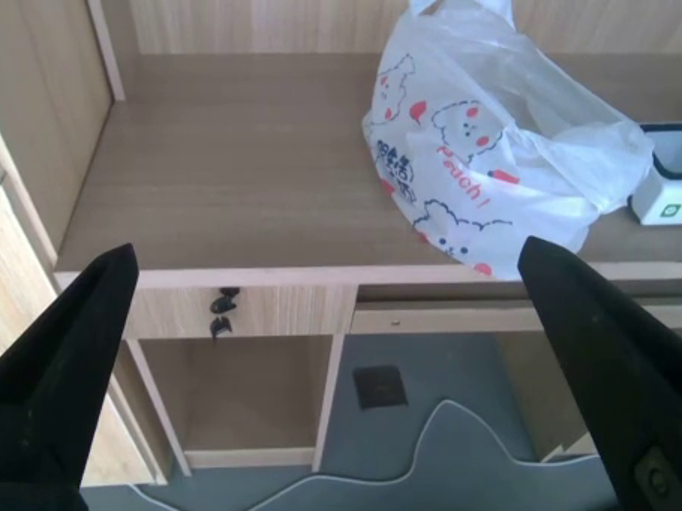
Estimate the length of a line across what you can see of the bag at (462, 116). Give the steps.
Real size ≈ 30.2 cm
Edge pixels: (388, 44), (586, 236)
Size in the image = √((586 − 388)² + (236 − 44)²) = 276 px
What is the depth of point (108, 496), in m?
1.008
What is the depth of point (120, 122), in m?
0.647
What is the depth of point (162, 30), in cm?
73.6
